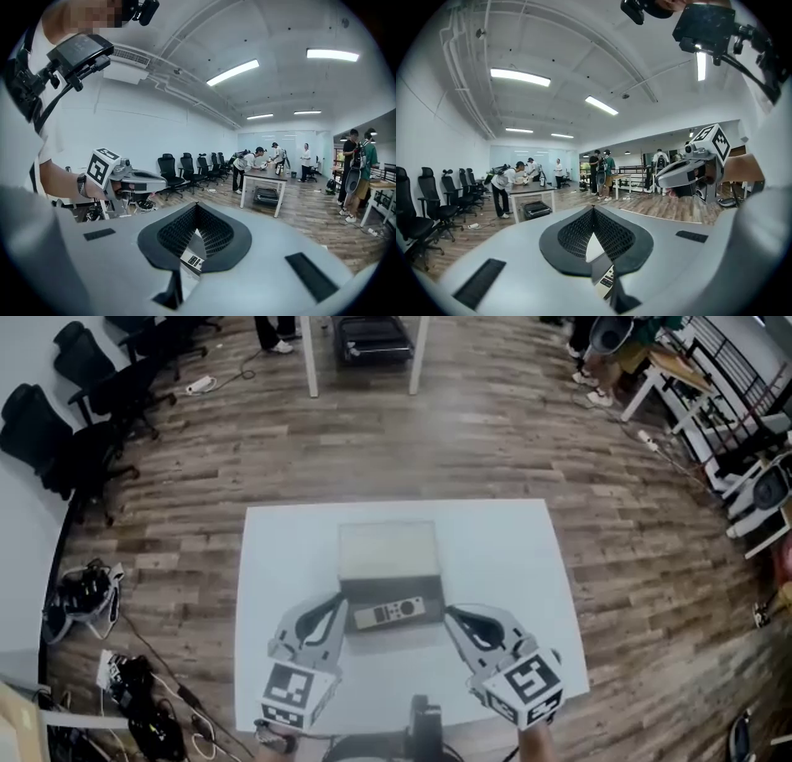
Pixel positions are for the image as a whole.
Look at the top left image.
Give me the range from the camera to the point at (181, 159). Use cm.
Approximately 297cm.
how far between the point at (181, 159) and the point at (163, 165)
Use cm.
63cm
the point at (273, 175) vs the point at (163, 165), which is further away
The point at (163, 165).
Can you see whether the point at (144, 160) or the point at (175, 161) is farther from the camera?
That would be the point at (175, 161).
